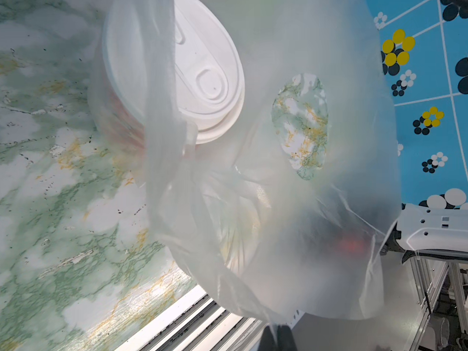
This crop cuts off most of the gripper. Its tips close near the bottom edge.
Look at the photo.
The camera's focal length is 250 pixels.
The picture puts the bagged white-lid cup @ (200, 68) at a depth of 0.17 meters.
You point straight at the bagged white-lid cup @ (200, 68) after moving 0.05 meters left and 0.09 meters up.
